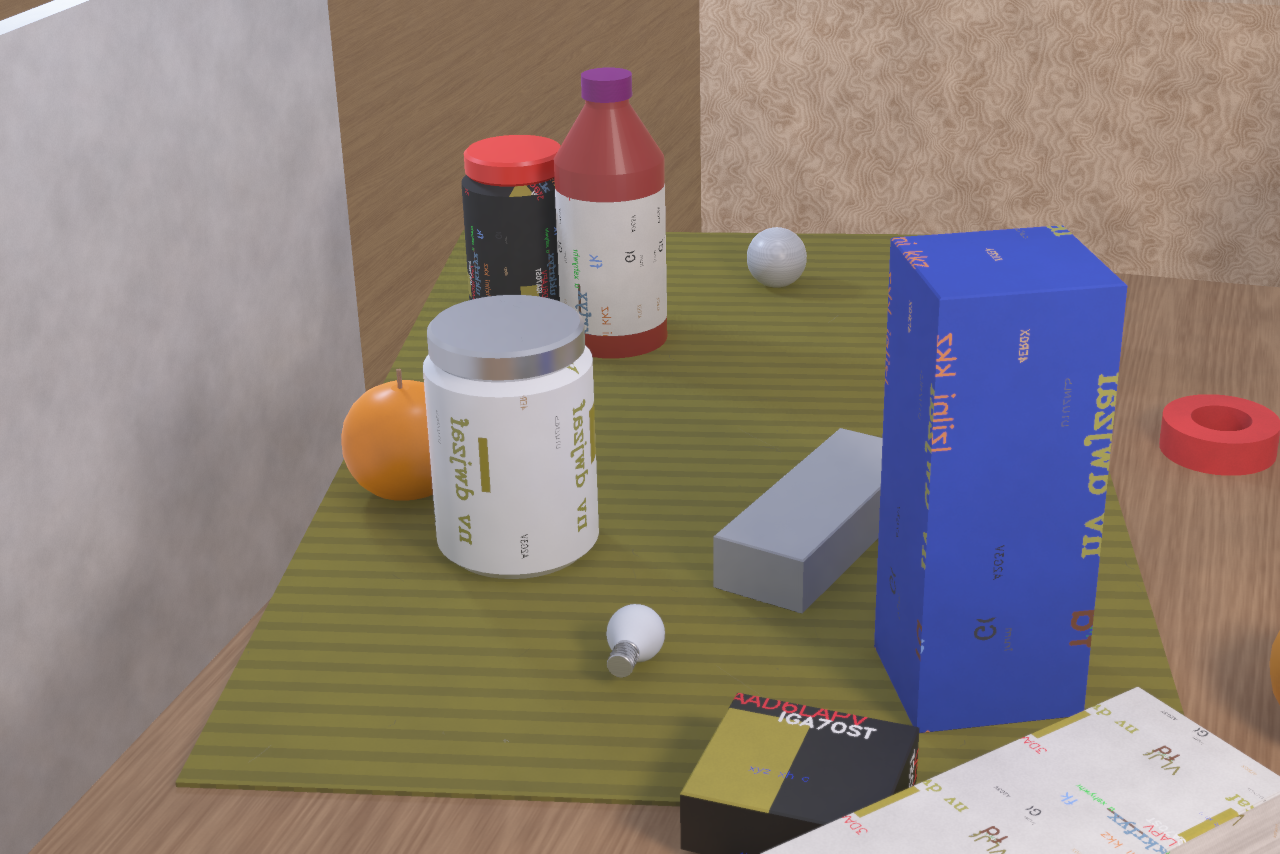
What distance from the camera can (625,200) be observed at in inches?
41.95

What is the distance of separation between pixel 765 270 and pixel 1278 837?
0.639 m

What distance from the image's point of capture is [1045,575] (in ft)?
2.388

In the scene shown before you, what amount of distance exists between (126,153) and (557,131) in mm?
3208

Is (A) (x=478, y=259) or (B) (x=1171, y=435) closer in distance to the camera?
(B) (x=1171, y=435)

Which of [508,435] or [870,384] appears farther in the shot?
[870,384]

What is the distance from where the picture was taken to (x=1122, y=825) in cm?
58.7

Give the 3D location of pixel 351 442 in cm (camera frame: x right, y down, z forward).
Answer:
(-14.7, 0.8, 92.3)

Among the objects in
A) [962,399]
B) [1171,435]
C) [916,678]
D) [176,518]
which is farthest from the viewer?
[176,518]

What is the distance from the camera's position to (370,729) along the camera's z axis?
765mm

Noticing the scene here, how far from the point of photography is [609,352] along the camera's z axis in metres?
1.107

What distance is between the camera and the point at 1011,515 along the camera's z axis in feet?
2.340

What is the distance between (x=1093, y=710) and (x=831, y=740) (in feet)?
0.353

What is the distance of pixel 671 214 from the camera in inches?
146.61

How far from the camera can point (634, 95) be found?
14.879 ft

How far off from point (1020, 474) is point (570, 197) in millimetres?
441

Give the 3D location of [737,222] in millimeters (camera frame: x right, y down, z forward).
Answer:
(84, -177, 1565)
